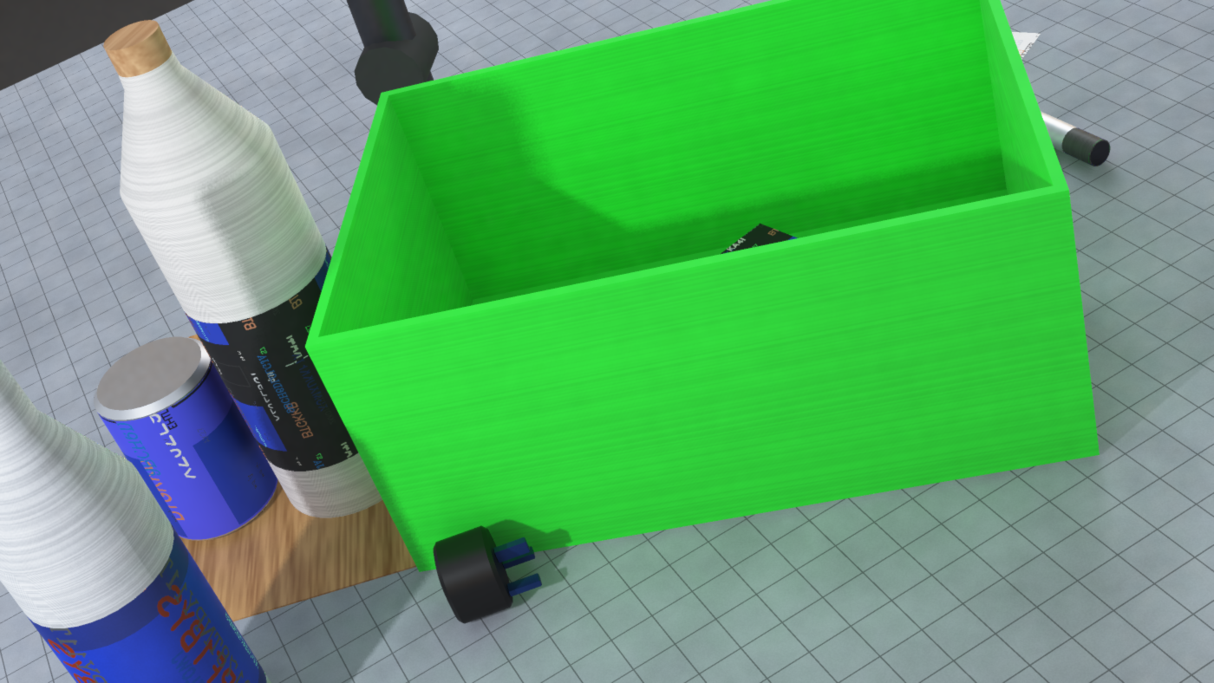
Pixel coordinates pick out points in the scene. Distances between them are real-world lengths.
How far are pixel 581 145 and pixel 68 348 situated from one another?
0.46m

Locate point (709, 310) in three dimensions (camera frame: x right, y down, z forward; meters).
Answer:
(0.051, -0.015, 0.766)

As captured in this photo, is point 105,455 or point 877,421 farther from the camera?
point 877,421

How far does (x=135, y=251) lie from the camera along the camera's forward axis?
128.5 cm

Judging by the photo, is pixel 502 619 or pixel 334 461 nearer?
pixel 502 619

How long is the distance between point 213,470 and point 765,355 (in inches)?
14.00

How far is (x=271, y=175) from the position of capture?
833mm

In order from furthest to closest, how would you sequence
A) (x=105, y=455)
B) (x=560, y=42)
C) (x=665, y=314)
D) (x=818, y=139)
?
(x=560, y=42) > (x=818, y=139) > (x=665, y=314) > (x=105, y=455)

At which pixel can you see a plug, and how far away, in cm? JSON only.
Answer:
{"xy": [480, 573], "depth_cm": 82.2}

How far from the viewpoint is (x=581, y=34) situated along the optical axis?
1.37 m

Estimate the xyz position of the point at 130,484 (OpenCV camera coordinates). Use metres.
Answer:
(-0.216, 0.065, 0.705)

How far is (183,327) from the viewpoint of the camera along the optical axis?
117.1cm

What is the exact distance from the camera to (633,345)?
2.563 feet

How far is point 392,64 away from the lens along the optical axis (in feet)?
3.88

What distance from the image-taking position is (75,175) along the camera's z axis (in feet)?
4.70

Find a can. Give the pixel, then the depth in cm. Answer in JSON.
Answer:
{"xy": [186, 438], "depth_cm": 91.3}

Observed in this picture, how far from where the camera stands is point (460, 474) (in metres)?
0.84

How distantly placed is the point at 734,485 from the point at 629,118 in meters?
0.27

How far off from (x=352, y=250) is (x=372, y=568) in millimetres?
186
